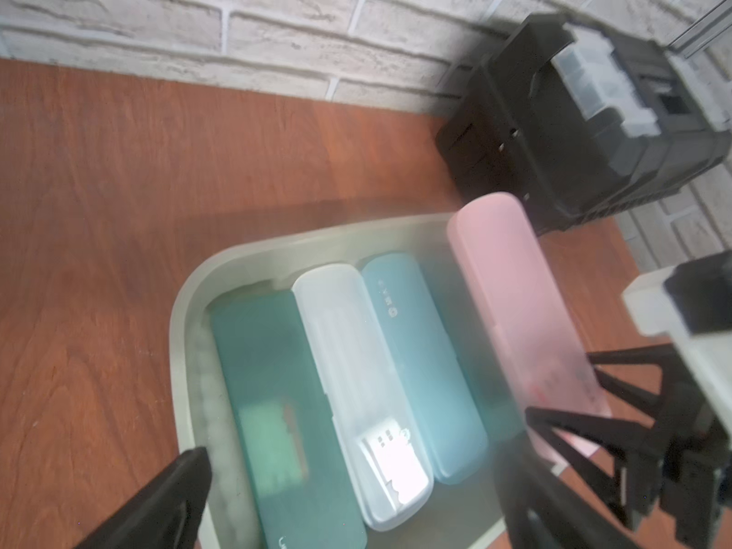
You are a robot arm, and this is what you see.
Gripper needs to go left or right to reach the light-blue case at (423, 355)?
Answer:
right
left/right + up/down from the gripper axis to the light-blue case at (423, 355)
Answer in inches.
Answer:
right 2.7 in, then down 4.7 in
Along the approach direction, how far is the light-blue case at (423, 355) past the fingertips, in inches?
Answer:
7.3 in
